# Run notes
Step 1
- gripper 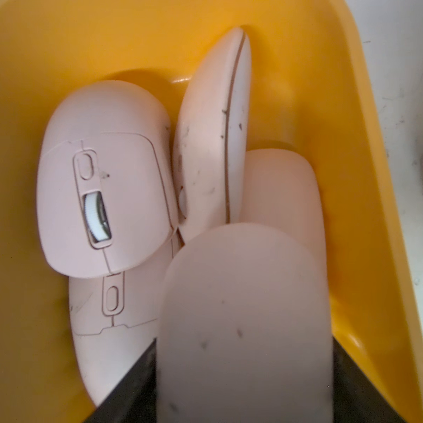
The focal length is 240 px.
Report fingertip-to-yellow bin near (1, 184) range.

121 mm

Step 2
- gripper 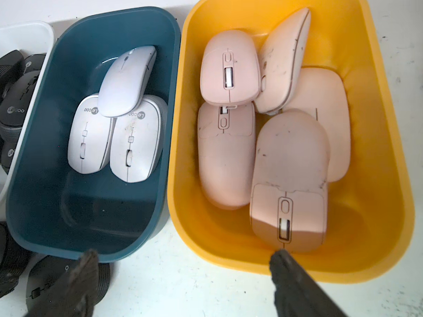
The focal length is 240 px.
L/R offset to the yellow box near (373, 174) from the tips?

Right 144 mm

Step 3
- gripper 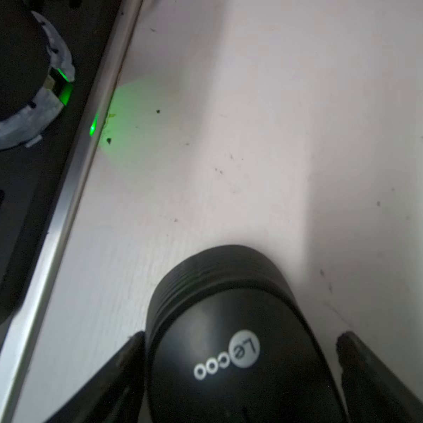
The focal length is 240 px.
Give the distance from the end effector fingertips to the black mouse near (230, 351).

31 mm

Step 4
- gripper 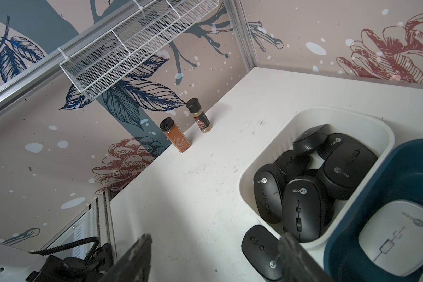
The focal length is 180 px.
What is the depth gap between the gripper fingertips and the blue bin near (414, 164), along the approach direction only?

158 mm

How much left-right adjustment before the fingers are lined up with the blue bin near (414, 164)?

Right 293 mm

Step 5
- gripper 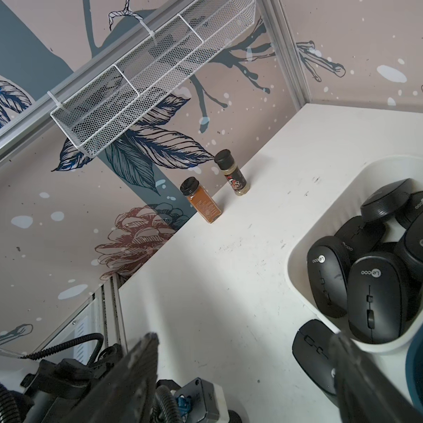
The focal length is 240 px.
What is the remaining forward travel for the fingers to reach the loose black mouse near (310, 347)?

125 mm

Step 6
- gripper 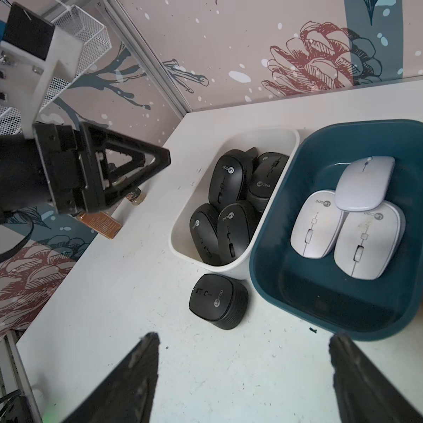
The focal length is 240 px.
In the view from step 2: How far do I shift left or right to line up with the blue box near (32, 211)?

Left 159 mm

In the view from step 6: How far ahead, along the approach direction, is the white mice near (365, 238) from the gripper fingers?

162 mm

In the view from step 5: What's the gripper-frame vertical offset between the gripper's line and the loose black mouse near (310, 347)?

Down 180 mm

